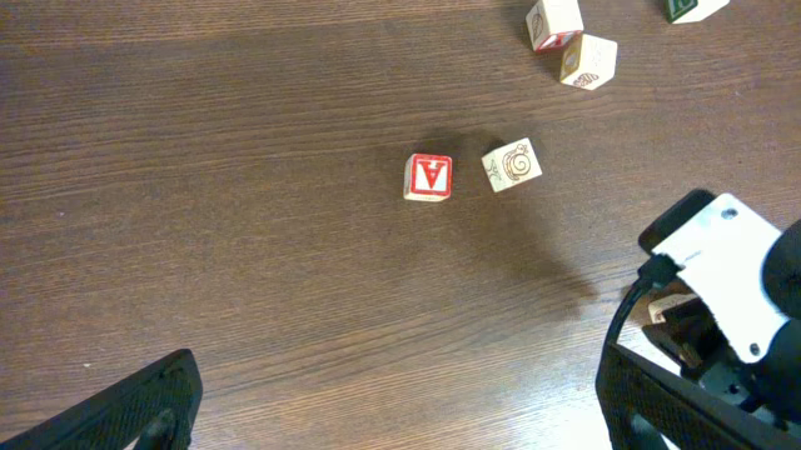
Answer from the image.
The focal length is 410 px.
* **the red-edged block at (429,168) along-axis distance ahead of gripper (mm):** 211
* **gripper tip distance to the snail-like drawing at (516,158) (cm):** 24
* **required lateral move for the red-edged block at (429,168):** right
